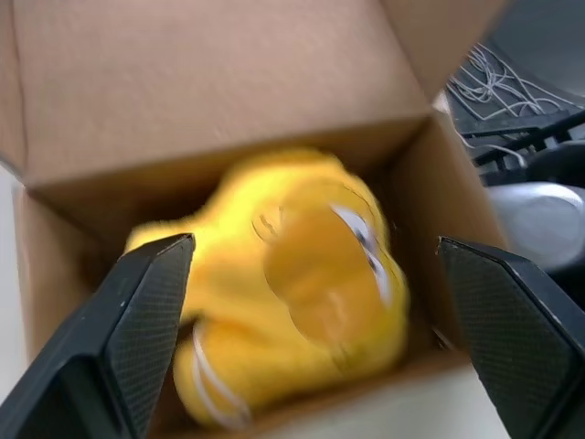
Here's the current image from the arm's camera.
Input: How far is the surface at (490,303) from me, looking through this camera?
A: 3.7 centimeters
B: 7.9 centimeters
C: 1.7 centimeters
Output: B: 7.9 centimeters
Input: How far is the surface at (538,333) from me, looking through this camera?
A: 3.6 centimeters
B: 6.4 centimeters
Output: B: 6.4 centimeters
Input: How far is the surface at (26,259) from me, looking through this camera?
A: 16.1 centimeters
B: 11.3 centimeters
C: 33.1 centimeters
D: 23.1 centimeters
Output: B: 11.3 centimeters
